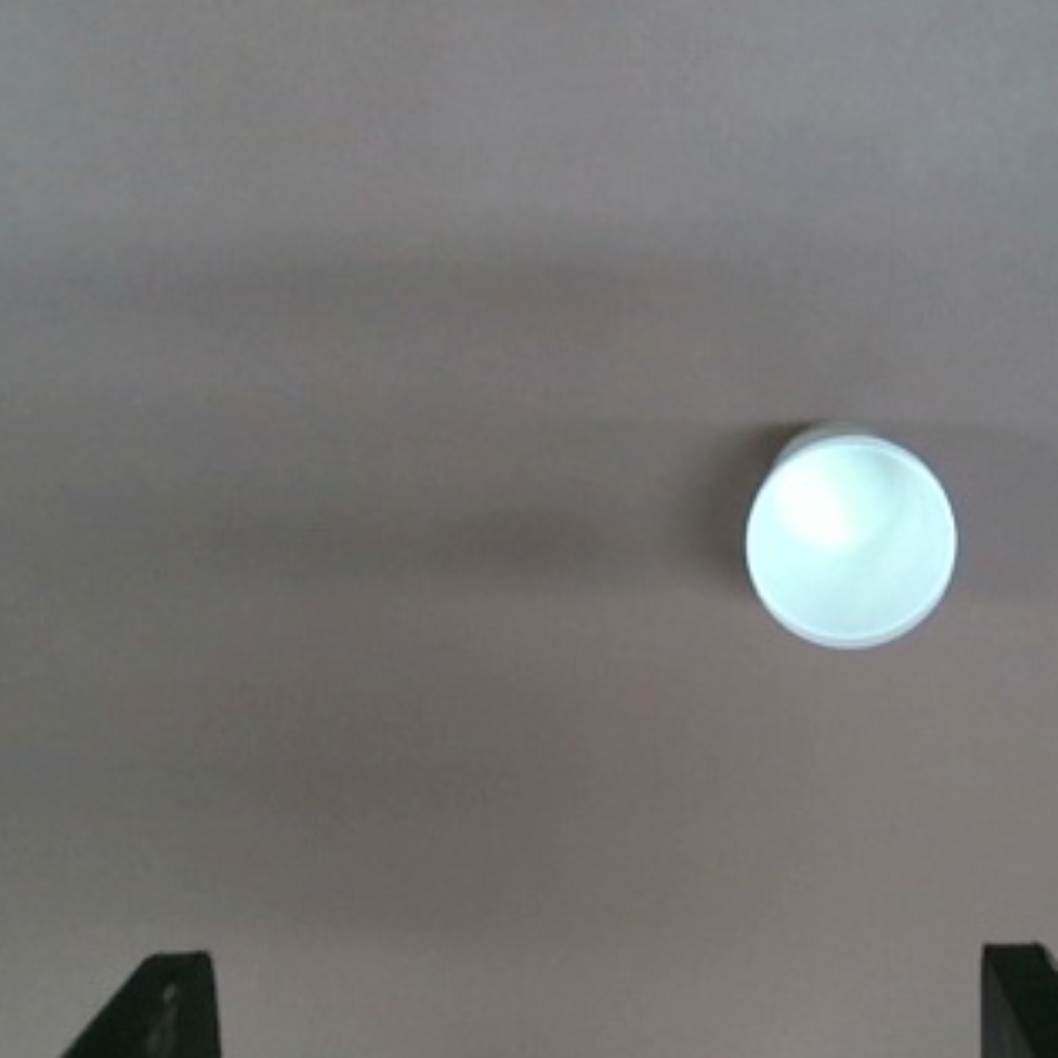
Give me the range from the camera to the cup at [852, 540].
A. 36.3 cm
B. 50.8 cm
B

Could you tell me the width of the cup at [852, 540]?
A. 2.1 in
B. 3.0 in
B

